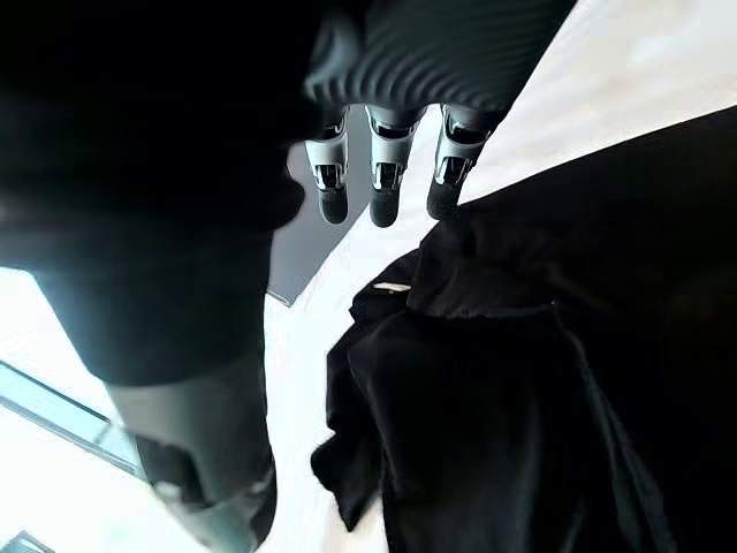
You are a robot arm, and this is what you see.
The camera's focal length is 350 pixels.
The nearer to the camera, of the spot at (511, 293) and the spot at (69, 332), is the spot at (69, 332).
The distance from the camera to the black cloth @ (518, 403) comes out to 0.140 m.
The scene depth at the spot at (439, 302) is 0.181 m.
Of the spot at (375, 166) and the spot at (500, 513), the more remote from the camera is the spot at (375, 166).
Weighing the spot at (248, 535) against the spot at (609, 165) for camera distance, the nearer is the spot at (248, 535).
